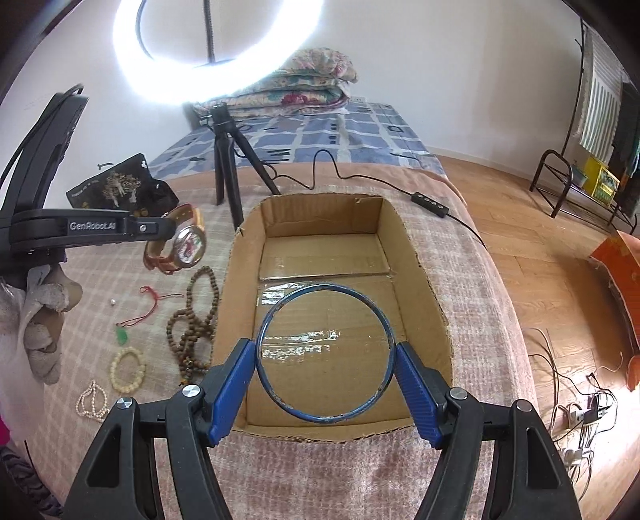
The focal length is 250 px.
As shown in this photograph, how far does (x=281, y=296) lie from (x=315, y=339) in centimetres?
6.5

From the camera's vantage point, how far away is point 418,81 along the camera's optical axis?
41.30 inches

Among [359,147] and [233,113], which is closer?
[359,147]

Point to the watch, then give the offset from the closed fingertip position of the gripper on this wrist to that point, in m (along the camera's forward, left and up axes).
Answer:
[188, 246], offset (0.026, 0.095, 0.059)

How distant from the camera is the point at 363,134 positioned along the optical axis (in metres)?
0.70

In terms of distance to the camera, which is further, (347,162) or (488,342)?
(347,162)

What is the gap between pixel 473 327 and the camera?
0.774 feet

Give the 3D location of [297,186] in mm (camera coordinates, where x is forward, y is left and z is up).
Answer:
(433, 44, 170)

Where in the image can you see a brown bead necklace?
(192,328)

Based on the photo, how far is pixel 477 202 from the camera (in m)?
1.02

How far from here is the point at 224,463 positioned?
15.8 centimetres

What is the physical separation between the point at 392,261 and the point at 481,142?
5.554 feet

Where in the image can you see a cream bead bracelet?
(127,370)

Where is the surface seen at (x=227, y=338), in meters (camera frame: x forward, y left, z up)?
(0.186, 0.077, -0.049)

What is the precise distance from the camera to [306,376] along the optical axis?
0.21m

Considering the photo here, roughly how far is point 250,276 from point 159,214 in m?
0.26

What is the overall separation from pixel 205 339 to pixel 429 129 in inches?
66.82

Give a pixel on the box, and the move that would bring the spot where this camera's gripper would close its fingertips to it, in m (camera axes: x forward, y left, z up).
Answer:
(424,280), offset (0.075, -0.089, 0.034)

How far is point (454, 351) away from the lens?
220 millimetres

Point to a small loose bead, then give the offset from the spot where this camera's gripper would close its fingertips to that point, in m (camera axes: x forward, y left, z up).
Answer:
[113, 302], offset (0.135, 0.308, 0.000)

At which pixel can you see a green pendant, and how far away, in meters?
[122, 336], 0.231 meters

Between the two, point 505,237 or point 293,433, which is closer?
point 293,433

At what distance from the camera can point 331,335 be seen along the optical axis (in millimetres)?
235
